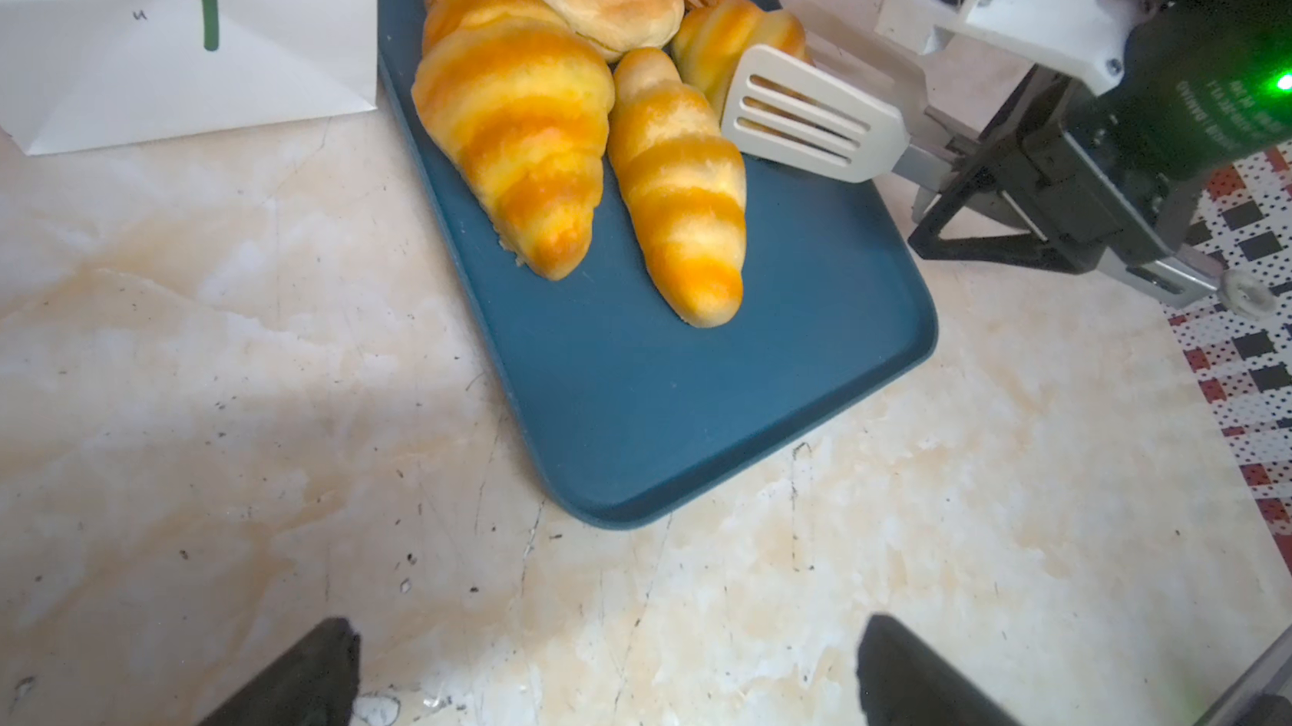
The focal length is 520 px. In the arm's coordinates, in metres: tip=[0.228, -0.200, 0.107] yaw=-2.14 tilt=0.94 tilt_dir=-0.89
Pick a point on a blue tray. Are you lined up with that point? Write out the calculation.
Blue tray: pixel (650, 405)
Spot straight below the gripper: (488, 625)
Error right in the picture ~ 0.063 m
Error up in the picture ~ 0.080 m
Picture right, in the arm's axes = (cos(yaw), sin(yaw)) = (cos(-2.14), sin(-2.14)) = (-0.539, -0.842)
Picture up, in the arm's axes = (-sin(yaw), cos(yaw)) = (0.842, -0.539)
Move = error right * picture right + error up * picture up = 0.063 * (-0.539, -0.842) + 0.080 * (0.842, -0.539) = (0.033, -0.096) m
New position = tip + move = (0.228, -0.200) + (0.033, -0.096) = (0.261, -0.296) m
Distance to move = sqrt(0.033**2 + (-0.096)**2) = 0.102 m
Lined up (within 0.02 m)? 0.102 >= 0.02, so no
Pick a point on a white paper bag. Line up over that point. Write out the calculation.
White paper bag: pixel (61, 2)
Spot straight below the gripper: (488, 625)
Error right in the picture ~ -0.134 m
Error up in the picture ~ 0.139 m
Picture right, in the arm's axes = (cos(yaw), sin(yaw)) = (cos(-2.14), sin(-2.14)) = (-0.539, -0.842)
Picture up, in the arm's axes = (-sin(yaw), cos(yaw)) = (0.842, -0.539)
Move = error right * picture right + error up * picture up = -0.134 * (-0.539, -0.842) + 0.139 * (0.842, -0.539) = (0.189, 0.038) m
New position = tip + move = (0.228, -0.200) + (0.189, 0.038) = (0.417, -0.162) m
Distance to move = sqrt(0.189**2 + 0.038**2) = 0.193 m
Lined up before the move (within 0.02 m)? 0.193 >= 0.02, so no
